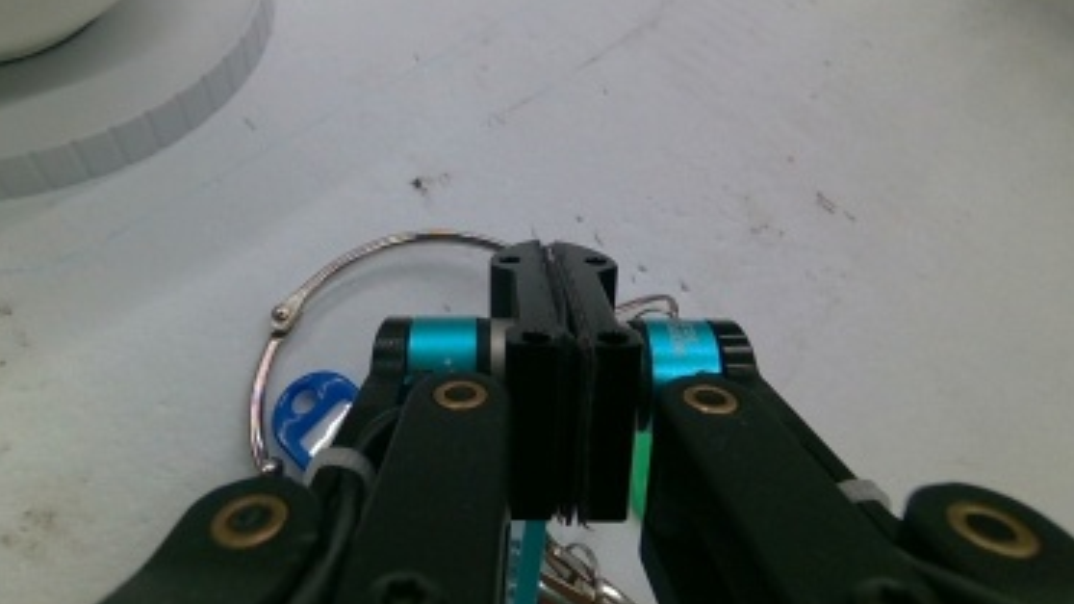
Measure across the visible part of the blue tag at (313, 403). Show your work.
Physical size ≈ 2.0 cm
Edges: (285, 450), (332, 373)
Size in the image = sqrt((332 - 285)^2 + (450 - 373)^2) = 90 px
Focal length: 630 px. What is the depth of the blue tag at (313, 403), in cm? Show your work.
Distance from the camera = focal length * physical size / size in the image = 630 * 2.0 / 90 = 14.0 cm
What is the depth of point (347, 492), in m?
0.063
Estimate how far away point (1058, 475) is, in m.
0.183
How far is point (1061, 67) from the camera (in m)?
0.301
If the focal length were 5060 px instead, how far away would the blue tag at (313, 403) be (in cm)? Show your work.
Distance from the camera = focal length * physical size / size in the image = 5060 * 2.0 / 90 = 112.4 cm
